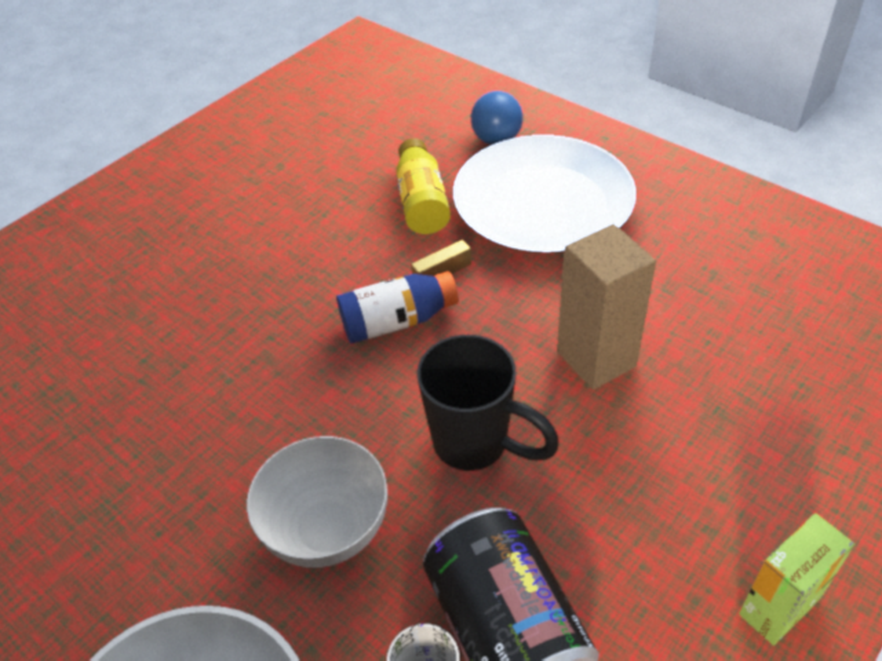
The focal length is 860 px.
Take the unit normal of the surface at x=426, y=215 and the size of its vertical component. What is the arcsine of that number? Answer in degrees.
0°

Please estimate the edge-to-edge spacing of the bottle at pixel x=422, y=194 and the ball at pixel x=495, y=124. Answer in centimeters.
6 cm

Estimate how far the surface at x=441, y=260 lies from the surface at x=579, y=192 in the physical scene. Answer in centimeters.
18 cm

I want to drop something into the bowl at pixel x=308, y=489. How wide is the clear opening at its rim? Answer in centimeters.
10 cm

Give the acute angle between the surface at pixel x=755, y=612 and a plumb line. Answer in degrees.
0°

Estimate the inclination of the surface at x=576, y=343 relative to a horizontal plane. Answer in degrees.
90°

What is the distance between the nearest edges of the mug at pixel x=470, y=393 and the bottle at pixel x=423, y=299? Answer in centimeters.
9 cm

